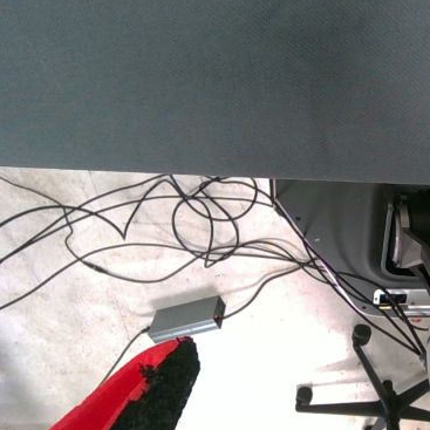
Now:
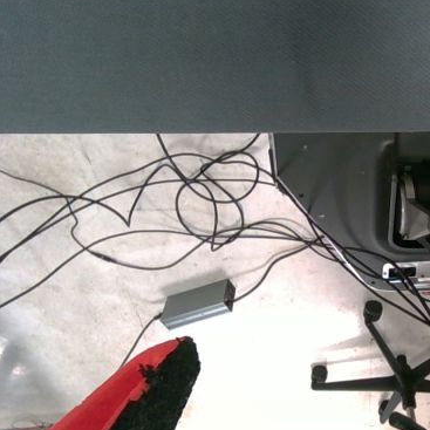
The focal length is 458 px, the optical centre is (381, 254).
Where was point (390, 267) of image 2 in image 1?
[381, 293]
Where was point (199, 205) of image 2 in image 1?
[196, 222]
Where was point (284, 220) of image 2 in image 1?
[278, 241]
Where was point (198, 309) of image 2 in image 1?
[187, 325]
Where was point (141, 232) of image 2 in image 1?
[135, 245]
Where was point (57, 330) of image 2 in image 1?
[42, 339]
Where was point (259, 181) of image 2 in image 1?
[257, 201]
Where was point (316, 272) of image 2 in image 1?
[307, 293]
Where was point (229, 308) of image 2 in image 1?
[217, 325]
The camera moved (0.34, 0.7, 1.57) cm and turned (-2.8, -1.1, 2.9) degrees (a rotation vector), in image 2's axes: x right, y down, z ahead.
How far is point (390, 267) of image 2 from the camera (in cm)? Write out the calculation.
Match in image 1: (381, 293)
Lens distortion: small
Without the rotation = (381, 293) rotated by (2.8, 1.1, -2.9) degrees = (391, 270)
Shift in y = 270 − 267 = 3 px, too small to triangulate
Estimated depth ≈ 93.0 cm
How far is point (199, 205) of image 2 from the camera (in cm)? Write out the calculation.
Match in image 1: (196, 222)
Lens distortion: small
Without the rotation = (196, 222) rotated by (2.8, 1.1, -2.9) degrees = (203, 209)
Shift in x = 203 − 199 = 4 px, too small to triangulate
Estimated depth ≈ 118.2 cm
